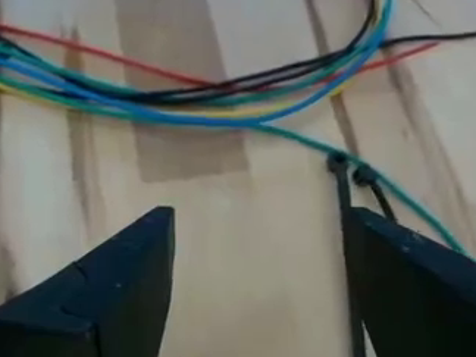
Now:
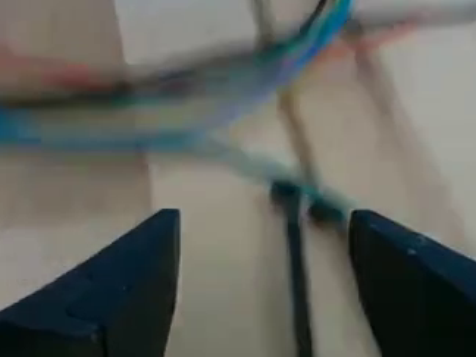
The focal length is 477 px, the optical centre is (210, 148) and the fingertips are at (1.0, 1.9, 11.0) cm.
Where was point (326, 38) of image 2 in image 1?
[367, 53]
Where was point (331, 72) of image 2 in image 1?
[370, 78]
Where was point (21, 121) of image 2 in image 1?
[154, 110]
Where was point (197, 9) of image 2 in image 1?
[273, 32]
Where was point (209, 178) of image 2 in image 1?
[284, 151]
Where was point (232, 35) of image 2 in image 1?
[299, 52]
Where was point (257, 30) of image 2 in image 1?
[317, 47]
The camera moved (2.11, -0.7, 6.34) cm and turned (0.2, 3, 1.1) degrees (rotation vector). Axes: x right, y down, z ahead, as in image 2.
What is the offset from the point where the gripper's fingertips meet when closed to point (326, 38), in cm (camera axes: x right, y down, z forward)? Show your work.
Match in image 1: (367, 53)
Lens distortion: small
Corrected for the turn = (367, 53) rotated by (-0.2, -3, -1.1) degrees = (338, 53)
Shift in y = 53 − 38 = 15 px
Pixels from centre = 53 − 148 = -95 px
Depth = (focal length × move down − pixels from centre × move ahead) / shift = (477 × (-0.7) − (-95) × 6.34) / 15 = (-333.9 − (-602.3)) / 15 = 268.4 / 15 = 17.9 cm
Right of the camera = (x − centre x) × depth / focal length = (326 − 210) × 17.9 / 477 = 4.4 cm
Down from the camera = (y − centre y) × depth / focal length = (38 − 148) × 17.9 / 477 = -4.1 cm
From the fingertips = (right, down, depth) − fingertips = (4.4, -4.1, 17.9) − (1.0, 1.9, 11.0) = (3.4, -6.0, 6.9) cm
Between the fingers? no
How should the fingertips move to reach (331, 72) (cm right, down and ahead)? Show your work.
Match in image 1: (370, 78)
Lens distortion: small, but there's too little parallax to triangulate reliably
Depth ≈ 16.3 cm
Right of the camera = (x − centre x) × depth / focal length = (331 − 210) × 16.3 / 477 = 4.1 cm
Down from the camera = (y − centre y) × depth / focal length = (72 − 148) × 16.3 / 477 = -2.6 cm
From the fingertips = (right, down, depth) − fingertips = (4.1, -2.6, 16.3) − (1.0, 1.9, 11.0) = (3.1, -4.5, 5.3) cm
Between the fingers? no
